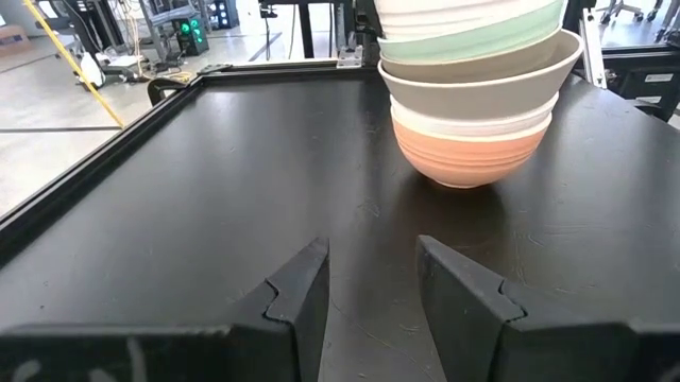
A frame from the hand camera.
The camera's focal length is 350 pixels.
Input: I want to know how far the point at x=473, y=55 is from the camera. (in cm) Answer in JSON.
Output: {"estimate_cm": 24.0}
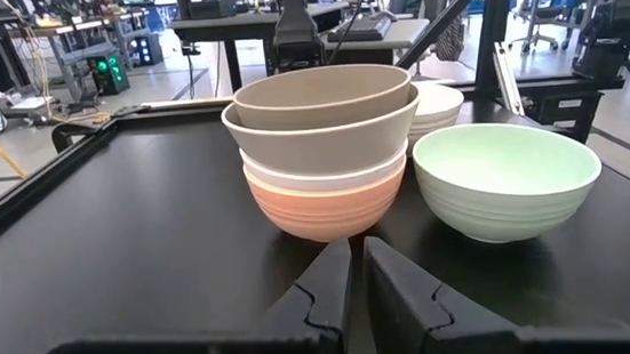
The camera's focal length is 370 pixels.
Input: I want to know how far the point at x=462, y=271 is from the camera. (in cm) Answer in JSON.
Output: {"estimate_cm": 31.0}
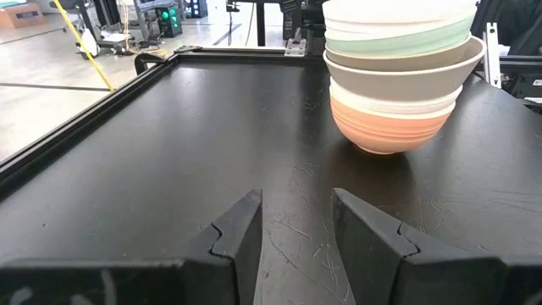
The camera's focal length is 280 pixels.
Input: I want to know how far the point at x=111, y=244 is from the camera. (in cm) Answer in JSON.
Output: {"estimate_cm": 26.0}
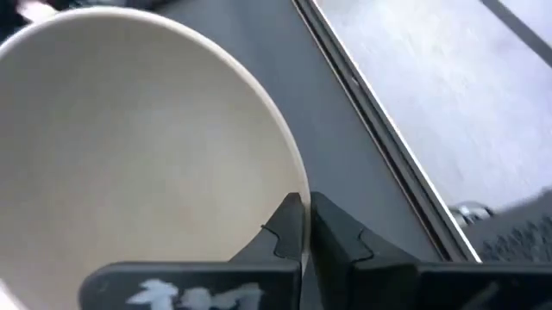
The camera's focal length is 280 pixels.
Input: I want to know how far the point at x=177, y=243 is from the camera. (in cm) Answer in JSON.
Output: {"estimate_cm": 14.9}
